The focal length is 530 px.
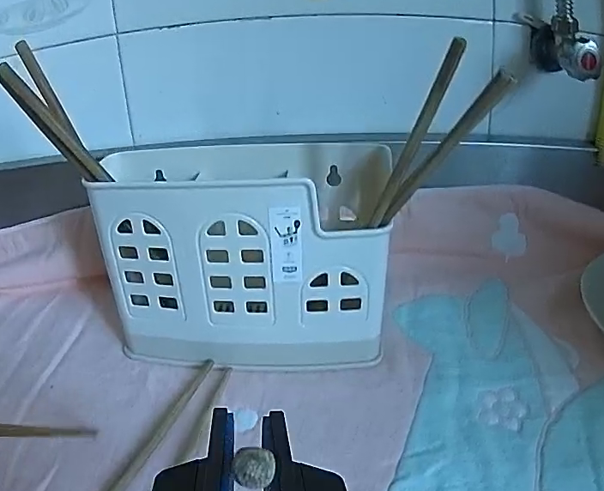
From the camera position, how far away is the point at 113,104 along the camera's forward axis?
45.3cm

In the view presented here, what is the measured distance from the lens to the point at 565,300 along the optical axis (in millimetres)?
423

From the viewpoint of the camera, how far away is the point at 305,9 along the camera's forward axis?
16.51 inches

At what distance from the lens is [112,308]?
0.436 m

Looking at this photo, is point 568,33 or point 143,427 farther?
point 568,33

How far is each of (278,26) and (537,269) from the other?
0.317 meters

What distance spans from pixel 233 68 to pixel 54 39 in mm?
168

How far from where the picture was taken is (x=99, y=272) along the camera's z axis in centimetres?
46.8

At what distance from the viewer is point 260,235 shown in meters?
0.319

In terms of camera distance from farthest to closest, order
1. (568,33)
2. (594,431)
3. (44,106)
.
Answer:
(568,33), (594,431), (44,106)

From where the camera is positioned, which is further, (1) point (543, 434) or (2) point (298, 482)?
(1) point (543, 434)

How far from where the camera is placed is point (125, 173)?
0.362m

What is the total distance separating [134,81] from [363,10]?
211 millimetres

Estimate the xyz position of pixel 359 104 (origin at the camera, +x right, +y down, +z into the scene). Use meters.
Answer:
(0.053, -0.126, 0.460)

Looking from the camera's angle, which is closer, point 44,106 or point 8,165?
point 44,106

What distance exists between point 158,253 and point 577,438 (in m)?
0.302

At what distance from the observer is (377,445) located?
30.3 cm

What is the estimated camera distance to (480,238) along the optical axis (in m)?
0.477

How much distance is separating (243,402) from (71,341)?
0.530 feet

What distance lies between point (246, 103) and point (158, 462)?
1.014 ft

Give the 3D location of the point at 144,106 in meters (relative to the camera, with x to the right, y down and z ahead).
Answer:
(-0.140, -0.129, 0.455)

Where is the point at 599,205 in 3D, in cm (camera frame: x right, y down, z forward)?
(29.8, -4.5, 46.7)

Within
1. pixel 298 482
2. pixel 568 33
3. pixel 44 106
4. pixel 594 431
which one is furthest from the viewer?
pixel 568 33
